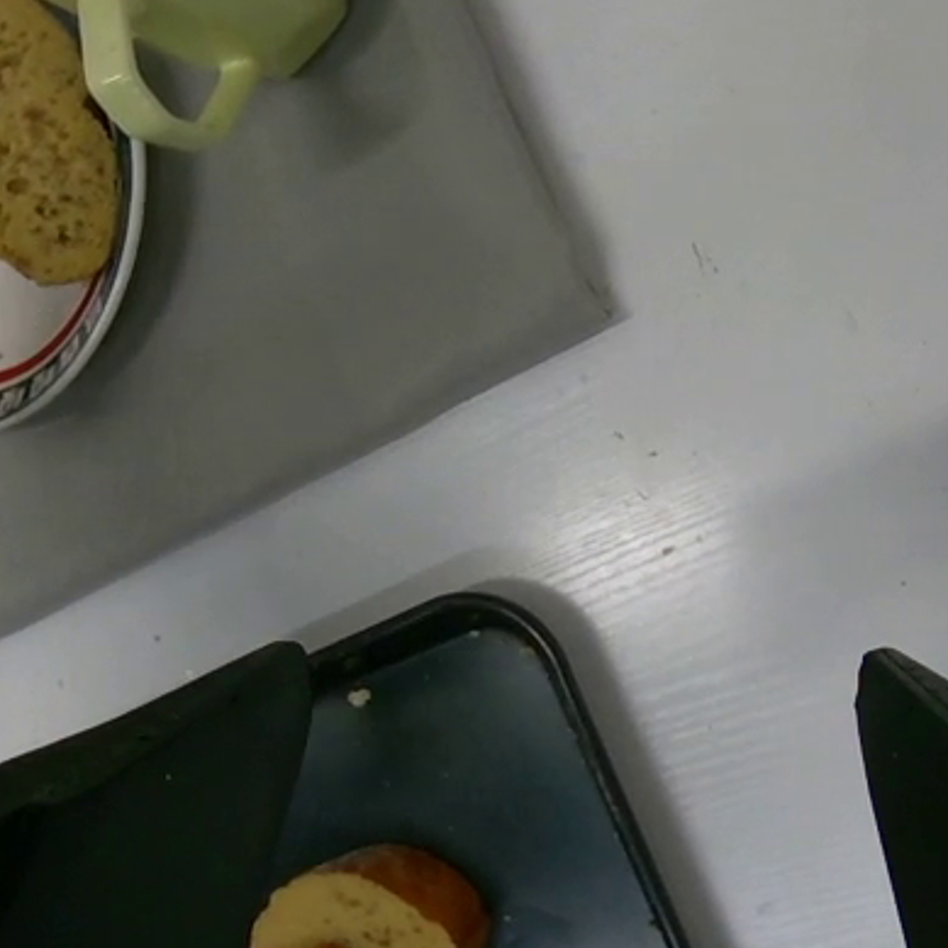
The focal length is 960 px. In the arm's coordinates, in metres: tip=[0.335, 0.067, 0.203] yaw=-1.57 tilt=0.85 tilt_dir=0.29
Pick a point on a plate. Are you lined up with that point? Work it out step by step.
Plate: at (1, 344)
Going straight down, the gripper lands at: (770, 566)
Gap right in the image ≈ -0.312 m
Gap up in the image ≈ 0.084 m
Image right, in the arm's axes = (cos(yaw), sin(yaw)) = (cos(-1.57), sin(-1.57)) = (0.001, -1.000)
Image up, in the arm's axes = (-sin(yaw), cos(yaw)) = (1.000, 0.001)
Move = gap right × image right + gap up × image up = -0.312 × (0.001, -1.000) + 0.084 × (1.000, 0.001) = (0.084, 0.312) m
Target = tip + move = (0.335, 0.067) + (0.084, 0.312) = (0.419, 0.379) m
Length of the move = √(0.084² + 0.312²) = 0.323 m
Lined up (within 0.02 m)? 0.323 ≥ 0.02, so no
